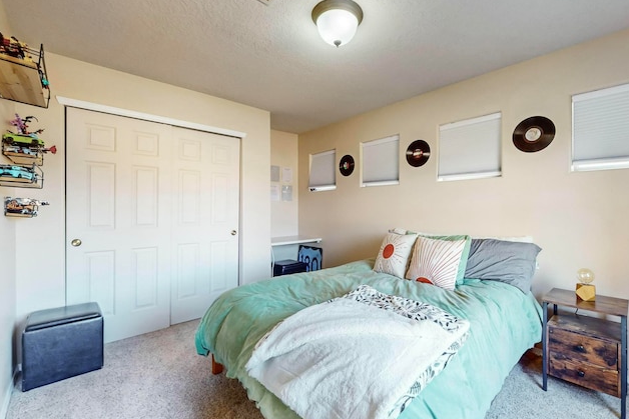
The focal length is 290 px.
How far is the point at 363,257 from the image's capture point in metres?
3.62

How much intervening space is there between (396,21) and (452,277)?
5.82ft

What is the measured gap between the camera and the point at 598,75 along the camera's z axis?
2.02m

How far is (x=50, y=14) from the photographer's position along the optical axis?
1803mm

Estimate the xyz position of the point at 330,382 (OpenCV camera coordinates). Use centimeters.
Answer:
(6, 64, 106)

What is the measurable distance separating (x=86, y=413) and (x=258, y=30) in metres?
2.61

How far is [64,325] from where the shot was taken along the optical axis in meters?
1.98

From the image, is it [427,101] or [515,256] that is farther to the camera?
[427,101]

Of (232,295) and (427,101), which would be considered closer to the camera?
(232,295)

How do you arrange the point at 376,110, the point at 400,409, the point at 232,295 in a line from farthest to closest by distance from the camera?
the point at 376,110 → the point at 232,295 → the point at 400,409

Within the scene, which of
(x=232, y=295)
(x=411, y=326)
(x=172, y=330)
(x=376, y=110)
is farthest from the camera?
(x=376, y=110)

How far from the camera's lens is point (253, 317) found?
155 centimetres

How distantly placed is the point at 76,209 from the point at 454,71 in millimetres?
3427

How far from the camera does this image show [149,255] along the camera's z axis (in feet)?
9.00

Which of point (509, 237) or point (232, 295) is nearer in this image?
point (232, 295)

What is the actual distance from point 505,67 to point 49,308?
13.8 feet

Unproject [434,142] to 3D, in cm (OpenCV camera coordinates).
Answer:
(123, -69, 292)

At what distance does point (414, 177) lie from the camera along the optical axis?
3102 millimetres

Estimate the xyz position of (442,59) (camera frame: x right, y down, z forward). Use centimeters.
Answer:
(103, -121, 229)

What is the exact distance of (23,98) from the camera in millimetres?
1730

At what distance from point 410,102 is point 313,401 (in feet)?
9.76

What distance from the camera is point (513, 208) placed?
2410 millimetres

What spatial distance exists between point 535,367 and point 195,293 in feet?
10.1
